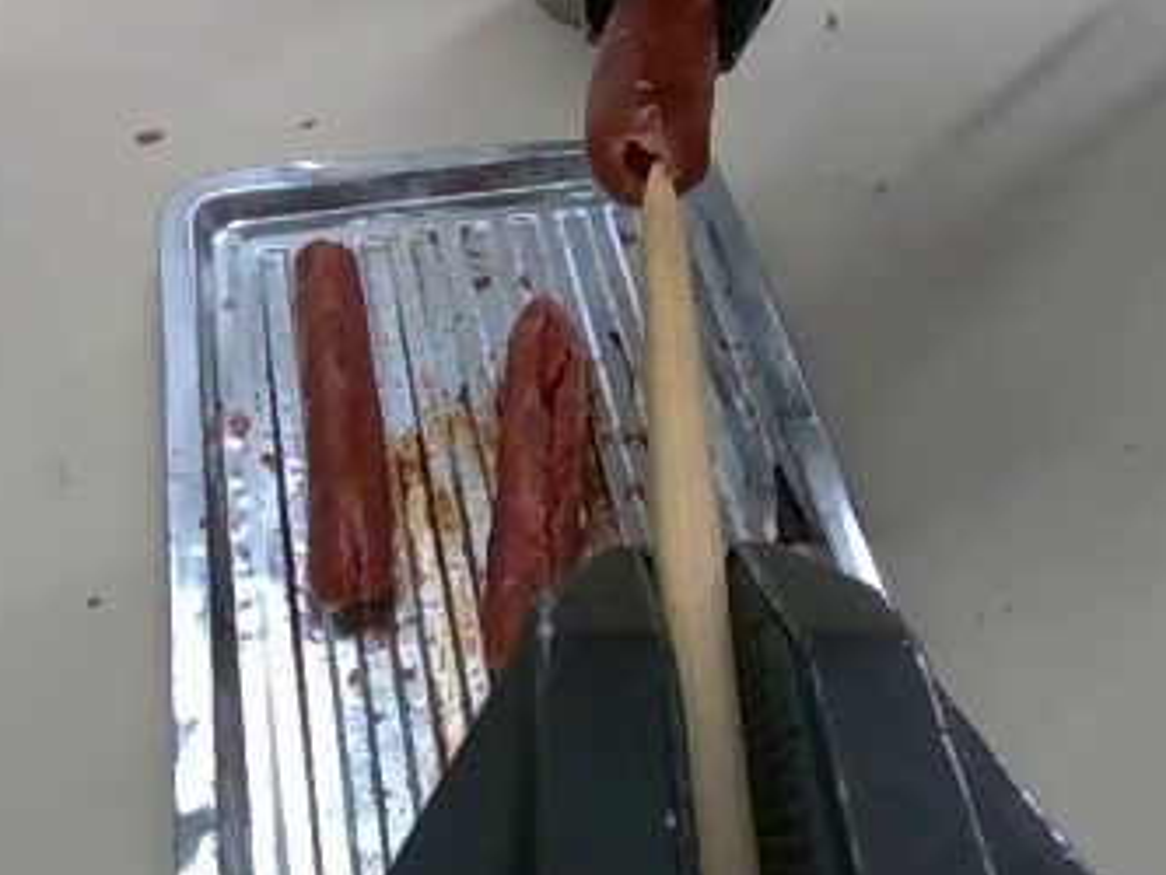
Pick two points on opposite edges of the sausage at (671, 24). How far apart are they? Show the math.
Physical size ≈ 1.3 cm
Endpoints: (611, 17), (716, 30)
Size in the image = √((716 − 611)² + (30 − 17)²) = 106 px
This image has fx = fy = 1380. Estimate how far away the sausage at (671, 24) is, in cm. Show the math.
Distance = focal length × physical size ÷ size in the image = 1380 × 1.3 ÷ 106 = 16.9 cm
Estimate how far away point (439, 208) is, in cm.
34.9
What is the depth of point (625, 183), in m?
0.158
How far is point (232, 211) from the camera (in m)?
0.344
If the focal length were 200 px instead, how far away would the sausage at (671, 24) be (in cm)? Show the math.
Distance = focal length × physical size ÷ size in the image = 200 × 1.3 ÷ 106 = 2.5 cm
